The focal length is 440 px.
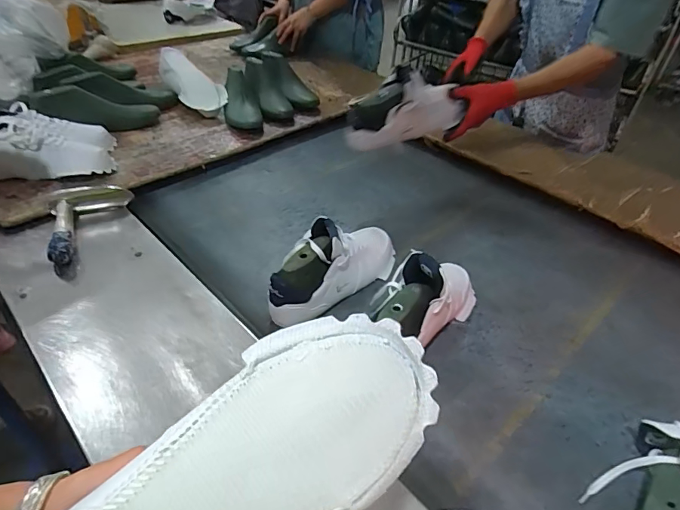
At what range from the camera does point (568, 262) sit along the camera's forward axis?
843 millimetres

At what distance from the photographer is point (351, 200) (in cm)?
96.4

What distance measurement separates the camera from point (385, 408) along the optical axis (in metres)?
0.27

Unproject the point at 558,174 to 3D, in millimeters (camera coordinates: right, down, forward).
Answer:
(515, -189, 1037)

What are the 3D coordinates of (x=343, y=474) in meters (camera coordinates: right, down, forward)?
(0.002, 0.125, 0.251)

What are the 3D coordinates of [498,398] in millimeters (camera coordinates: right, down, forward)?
(221, 200, 614)

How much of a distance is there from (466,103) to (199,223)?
60.8 centimetres

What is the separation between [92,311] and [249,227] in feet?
1.09

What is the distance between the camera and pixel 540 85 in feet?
3.00

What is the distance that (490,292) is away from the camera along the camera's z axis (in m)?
0.78

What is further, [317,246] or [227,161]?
[227,161]

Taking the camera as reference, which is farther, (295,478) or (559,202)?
(559,202)

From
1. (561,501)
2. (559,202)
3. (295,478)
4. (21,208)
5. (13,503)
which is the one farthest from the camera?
(559,202)

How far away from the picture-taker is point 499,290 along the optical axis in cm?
78.4

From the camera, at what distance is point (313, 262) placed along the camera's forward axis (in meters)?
0.68

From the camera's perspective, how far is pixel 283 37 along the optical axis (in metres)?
1.53

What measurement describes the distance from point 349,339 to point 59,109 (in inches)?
39.95

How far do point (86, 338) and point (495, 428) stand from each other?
0.57 m

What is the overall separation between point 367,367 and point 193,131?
0.99m

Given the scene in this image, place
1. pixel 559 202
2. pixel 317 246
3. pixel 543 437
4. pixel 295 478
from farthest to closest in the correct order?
1. pixel 559 202
2. pixel 317 246
3. pixel 543 437
4. pixel 295 478

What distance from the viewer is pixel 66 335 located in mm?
615

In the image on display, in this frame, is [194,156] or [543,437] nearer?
[543,437]

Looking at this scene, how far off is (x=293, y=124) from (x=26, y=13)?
2.227 ft
